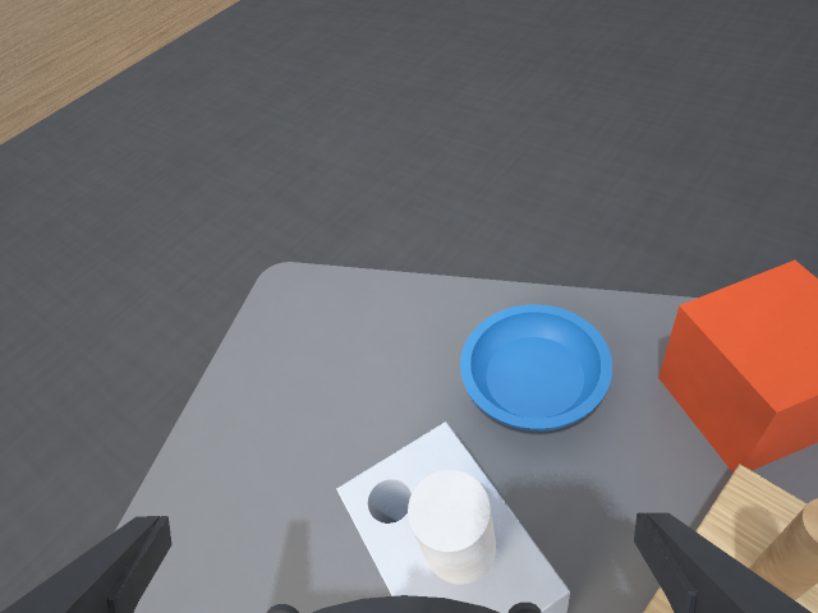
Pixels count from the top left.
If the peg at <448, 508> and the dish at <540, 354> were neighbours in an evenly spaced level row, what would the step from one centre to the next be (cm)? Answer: 9
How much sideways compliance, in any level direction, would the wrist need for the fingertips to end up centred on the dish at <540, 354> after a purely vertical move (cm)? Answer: 10
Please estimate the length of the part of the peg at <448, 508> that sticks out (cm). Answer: 3
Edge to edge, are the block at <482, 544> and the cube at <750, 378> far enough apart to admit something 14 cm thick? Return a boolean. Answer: false
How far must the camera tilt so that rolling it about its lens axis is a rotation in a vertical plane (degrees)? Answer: 49
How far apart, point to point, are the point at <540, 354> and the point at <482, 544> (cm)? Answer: 12
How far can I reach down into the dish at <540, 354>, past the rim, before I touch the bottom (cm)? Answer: 1
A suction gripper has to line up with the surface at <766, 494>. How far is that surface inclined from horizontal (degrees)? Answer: 0
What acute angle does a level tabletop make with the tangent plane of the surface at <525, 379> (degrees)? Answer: 0
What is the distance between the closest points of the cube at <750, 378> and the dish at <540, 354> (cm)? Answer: 2
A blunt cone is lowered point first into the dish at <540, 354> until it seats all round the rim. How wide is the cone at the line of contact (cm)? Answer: 5
